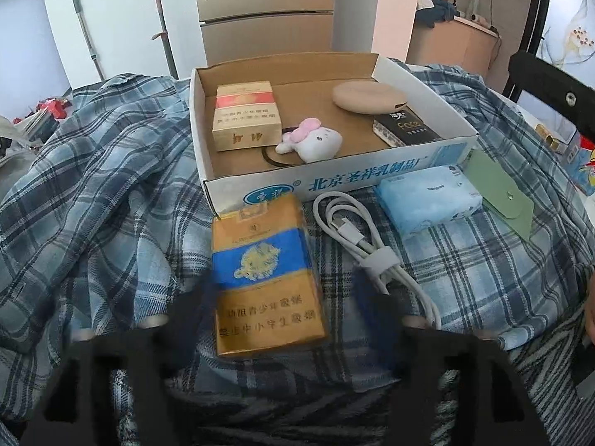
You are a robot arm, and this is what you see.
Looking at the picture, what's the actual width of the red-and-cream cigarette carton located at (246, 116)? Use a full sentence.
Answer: Side to side, the width of the red-and-cream cigarette carton located at (246, 116) is about 56 mm.
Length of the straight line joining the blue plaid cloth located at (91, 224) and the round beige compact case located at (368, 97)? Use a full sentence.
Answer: The Euclidean distance from the blue plaid cloth located at (91, 224) to the round beige compact case located at (368, 97) measures 257 mm.
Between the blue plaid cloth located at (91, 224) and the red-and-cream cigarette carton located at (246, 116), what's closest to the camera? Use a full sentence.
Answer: From the camera's viewpoint, the closer of the blue plaid cloth located at (91, 224) and the red-and-cream cigarette carton located at (246, 116) is the blue plaid cloth.
